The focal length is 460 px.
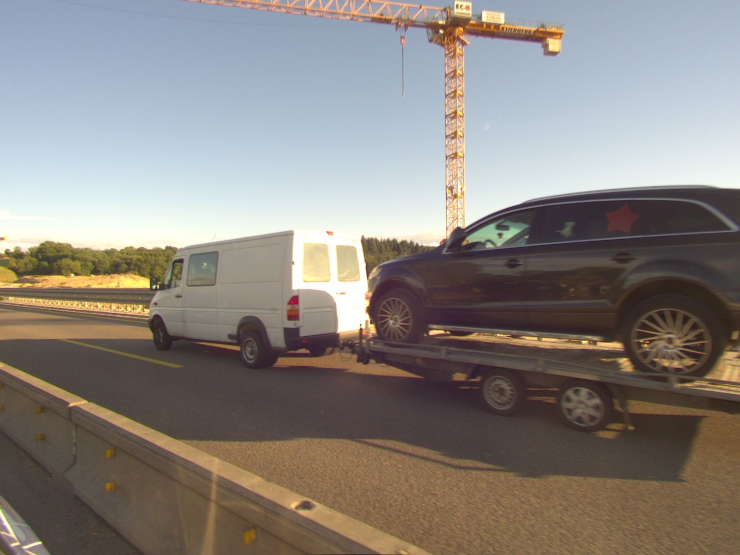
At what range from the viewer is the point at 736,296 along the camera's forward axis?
369 cm

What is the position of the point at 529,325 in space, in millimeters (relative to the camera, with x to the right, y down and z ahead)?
(1713, 501, 4988)

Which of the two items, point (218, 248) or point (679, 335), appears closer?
point (679, 335)

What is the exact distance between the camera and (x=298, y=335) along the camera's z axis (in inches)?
299

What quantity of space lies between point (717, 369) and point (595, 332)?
111 centimetres

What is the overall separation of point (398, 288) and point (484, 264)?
2.14m

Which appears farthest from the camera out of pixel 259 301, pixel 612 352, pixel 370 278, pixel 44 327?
pixel 44 327

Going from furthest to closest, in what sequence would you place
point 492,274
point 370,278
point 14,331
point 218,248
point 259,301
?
1. point 14,331
2. point 218,248
3. point 259,301
4. point 370,278
5. point 492,274

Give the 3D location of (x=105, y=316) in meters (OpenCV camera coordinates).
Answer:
(-12.09, 1.73, 20.84)

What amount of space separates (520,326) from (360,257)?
2.43 meters

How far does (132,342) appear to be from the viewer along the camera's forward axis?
11441 mm

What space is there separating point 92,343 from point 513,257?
35.2 ft

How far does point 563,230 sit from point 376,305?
2.86 m

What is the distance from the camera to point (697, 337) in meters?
3.91

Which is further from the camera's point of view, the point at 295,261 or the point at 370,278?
the point at 295,261

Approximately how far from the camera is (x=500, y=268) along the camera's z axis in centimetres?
505

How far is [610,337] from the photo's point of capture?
14.3ft

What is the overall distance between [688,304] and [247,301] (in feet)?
20.4

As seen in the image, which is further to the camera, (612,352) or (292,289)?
(292,289)

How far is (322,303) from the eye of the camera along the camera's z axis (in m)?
6.71

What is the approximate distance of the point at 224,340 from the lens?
8.44 metres

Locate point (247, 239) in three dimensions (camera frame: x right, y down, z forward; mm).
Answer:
(-2165, -643, 8065)

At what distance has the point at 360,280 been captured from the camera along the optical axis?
6.45m
